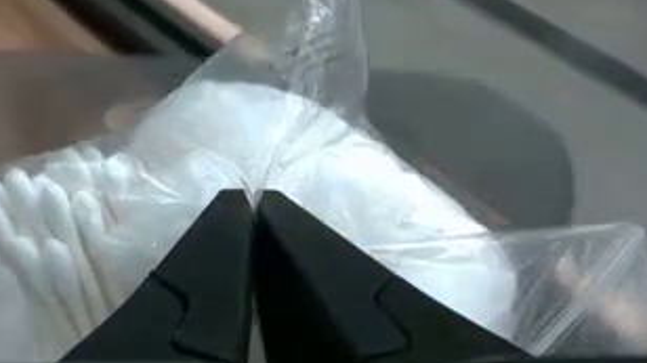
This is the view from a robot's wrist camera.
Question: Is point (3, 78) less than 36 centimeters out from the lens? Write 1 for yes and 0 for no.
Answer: 1

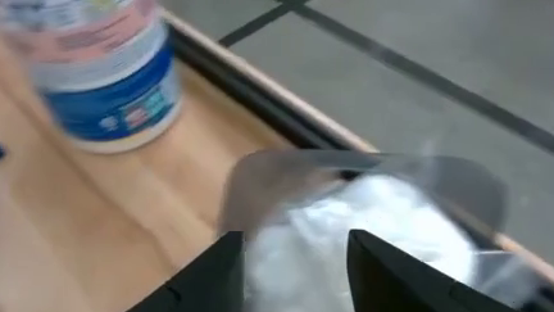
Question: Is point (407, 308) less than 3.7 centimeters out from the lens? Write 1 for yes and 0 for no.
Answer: 0

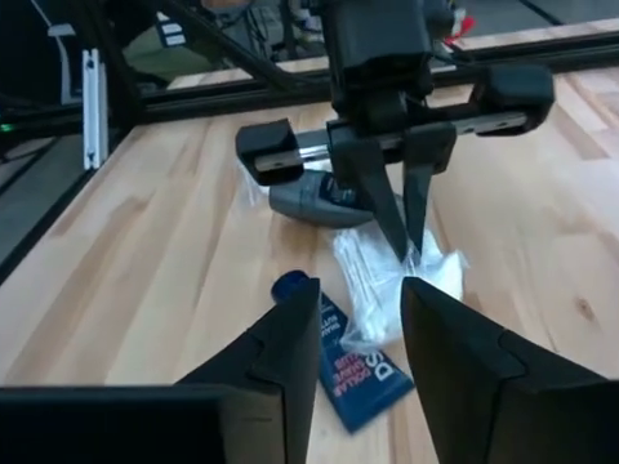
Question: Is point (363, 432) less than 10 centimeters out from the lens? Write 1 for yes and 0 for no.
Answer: 0

